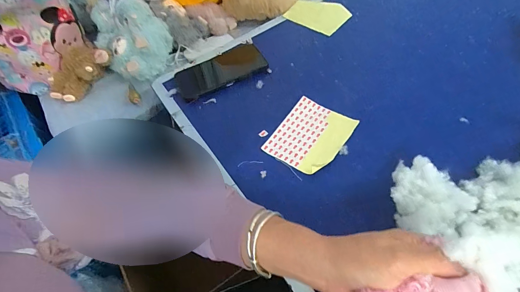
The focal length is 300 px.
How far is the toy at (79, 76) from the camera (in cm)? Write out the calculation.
Edges: (90, 46), (66, 101)
Physical size across the view ~ 12.4 cm
Size in the image = sqrt((90 - 66)**2 + (101 - 46)**2) = 60 px
Distance = focal length * physical size / size in the image = 300 * 12.4 / 60 = 62.0 cm
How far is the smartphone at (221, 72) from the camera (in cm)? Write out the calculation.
Edges: (177, 90), (261, 52)
Physical size across the view ~ 17.3 cm
Size in the image = sqrt((261 - 177)**2 + (90 - 52)**2) = 92 px
Distance = focal length * physical size / size in the image = 300 * 17.3 / 92 = 56.4 cm
